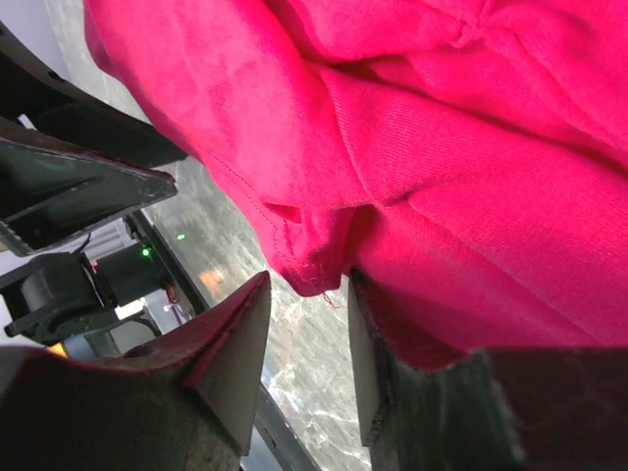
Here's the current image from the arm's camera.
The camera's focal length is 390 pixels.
Side offset from my fingertips to the red fabric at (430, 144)?
Answer: right 0.027 m
The red fabric is how far from the camera?
Answer: 0.078 m
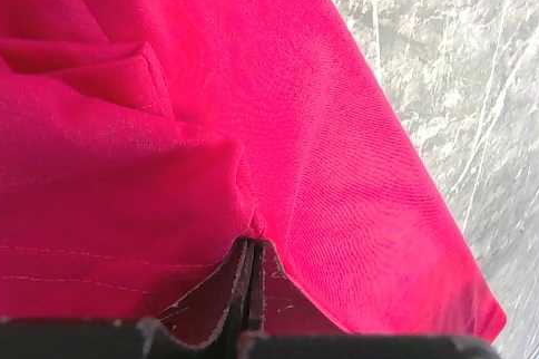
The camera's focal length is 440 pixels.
Side offset from my fingertips to the red fabric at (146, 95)?
Answer: left 0.032 m
The red fabric is how far from the camera?
Answer: 0.126 m
